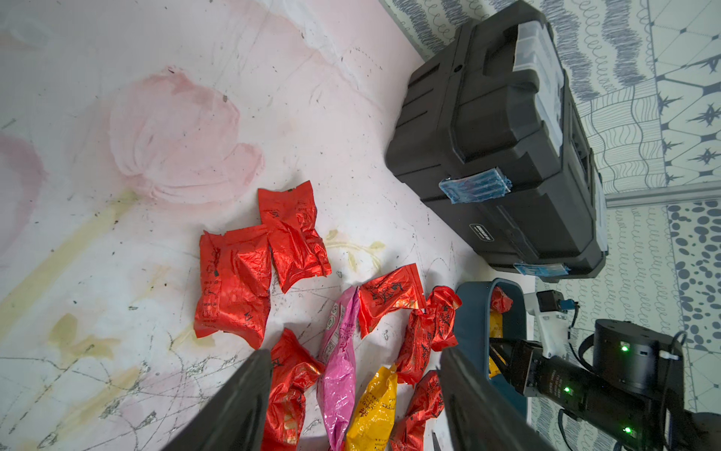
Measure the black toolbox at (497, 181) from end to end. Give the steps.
Physical size ≈ 34.9 cm
Endpoints: (450, 43), (525, 263)
Apparent size = √((525 - 450)² + (263 - 43)²) = 232 px
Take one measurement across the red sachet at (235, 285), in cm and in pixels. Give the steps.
Physical size ≈ 5.3 cm
Endpoints: (201, 283), (269, 288)
Apparent size = √((269 - 201)² + (288 - 283)²) = 68 px
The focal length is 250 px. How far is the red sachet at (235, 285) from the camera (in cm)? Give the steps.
Depth = focal length · physical size / apparent size = 250 · 5.3 / 68 = 19.5 cm
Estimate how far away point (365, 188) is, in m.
0.341
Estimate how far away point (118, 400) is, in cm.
17.6
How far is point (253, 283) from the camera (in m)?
0.213
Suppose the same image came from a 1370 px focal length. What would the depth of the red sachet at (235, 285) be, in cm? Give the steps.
Depth = focal length · physical size / apparent size = 1370 · 5.3 / 68 = 106.8 cm
